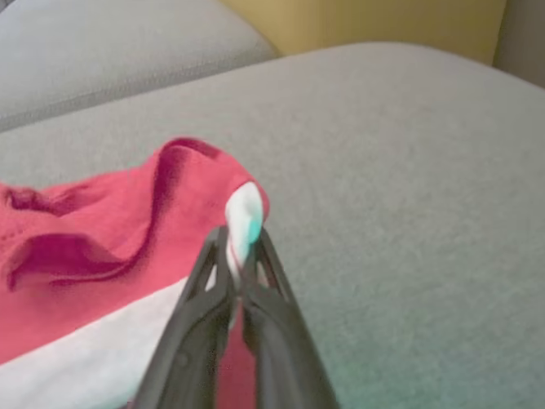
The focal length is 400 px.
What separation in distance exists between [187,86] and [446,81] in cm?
22.2

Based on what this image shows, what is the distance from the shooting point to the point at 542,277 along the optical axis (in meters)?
0.171

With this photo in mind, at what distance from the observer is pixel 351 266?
0.587 feet

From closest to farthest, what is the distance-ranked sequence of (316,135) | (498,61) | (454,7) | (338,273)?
(338,273)
(316,135)
(454,7)
(498,61)

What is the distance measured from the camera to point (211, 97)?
0.340m

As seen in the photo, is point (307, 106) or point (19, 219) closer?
point (19, 219)

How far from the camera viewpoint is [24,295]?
0.133m

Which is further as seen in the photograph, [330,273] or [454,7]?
[454,7]

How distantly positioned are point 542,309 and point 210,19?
0.615 metres

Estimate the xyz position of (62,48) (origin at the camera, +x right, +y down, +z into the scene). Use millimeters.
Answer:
(-307, -228, 560)

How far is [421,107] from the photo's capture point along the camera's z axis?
29.0cm

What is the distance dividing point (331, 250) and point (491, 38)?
571 millimetres

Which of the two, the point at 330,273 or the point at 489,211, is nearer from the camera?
the point at 330,273

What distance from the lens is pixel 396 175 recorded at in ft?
0.746

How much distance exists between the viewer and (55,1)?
0.860m

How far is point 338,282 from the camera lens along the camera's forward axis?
0.173 metres

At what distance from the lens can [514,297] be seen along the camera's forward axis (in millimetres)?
165

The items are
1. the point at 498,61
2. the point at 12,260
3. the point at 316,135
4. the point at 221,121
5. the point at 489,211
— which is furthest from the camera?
the point at 498,61

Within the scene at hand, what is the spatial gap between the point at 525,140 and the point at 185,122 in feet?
0.724

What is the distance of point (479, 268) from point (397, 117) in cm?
13.2

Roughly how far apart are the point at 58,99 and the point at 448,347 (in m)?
0.519

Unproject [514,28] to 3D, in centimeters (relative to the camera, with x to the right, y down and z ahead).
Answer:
(34.3, -25.0, 60.0)

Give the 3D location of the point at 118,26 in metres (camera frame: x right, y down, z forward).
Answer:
(-0.240, -0.278, 0.607)
